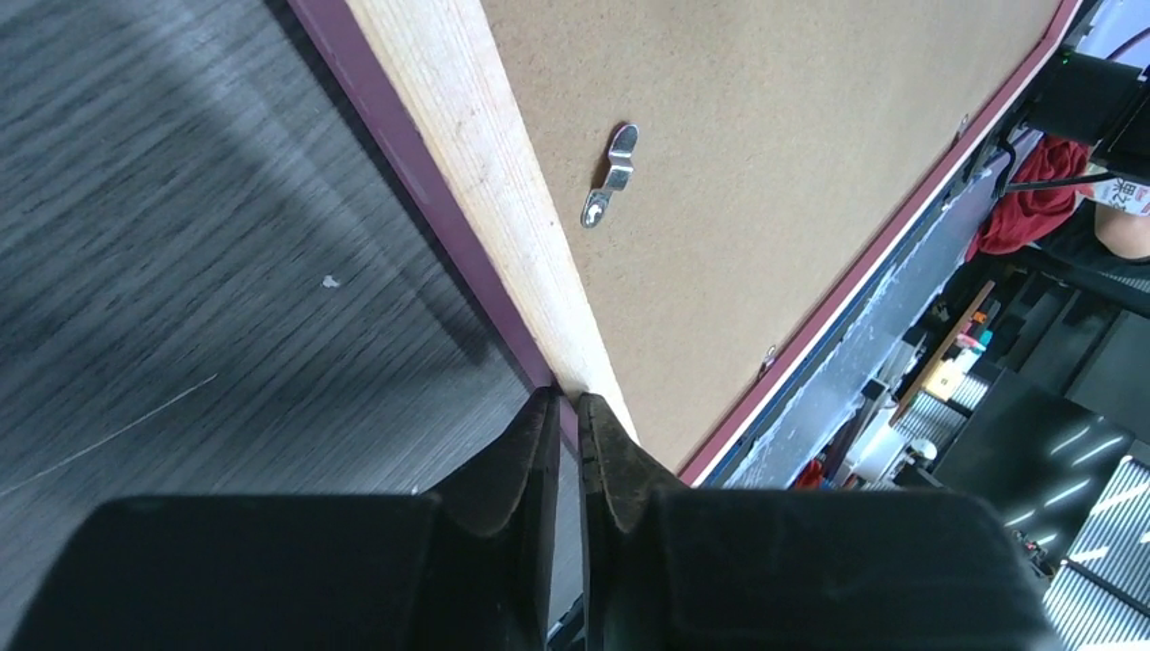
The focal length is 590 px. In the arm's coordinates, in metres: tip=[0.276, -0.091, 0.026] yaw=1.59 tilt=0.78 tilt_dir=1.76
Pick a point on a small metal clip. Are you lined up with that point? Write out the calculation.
Small metal clip: at (624, 139)
Where the gripper would land, going straight down: (521, 365)
Error right in the picture: about 0.027 m
Error up in the picture: about 0.057 m
Picture right, in the arm's axes = (cos(yaw), sin(yaw)) = (cos(1.59), sin(1.59)) = (-0.019, 1.000)
Picture up, in the arm's axes = (-sin(yaw), cos(yaw)) = (-1.000, -0.019)
Move = error right * picture right + error up * picture up = 0.027 * (-0.019, 1.000) + 0.057 * (-1.000, -0.019) = (-0.058, 0.026) m
New position = tip + move = (0.276, -0.091) + (-0.058, 0.026) = (0.218, -0.065) m
Length of the move = sqrt((-0.058)^2 + 0.026^2) = 0.064 m
Lined up (within 0.02 m)? 0.064 >= 0.02, so no
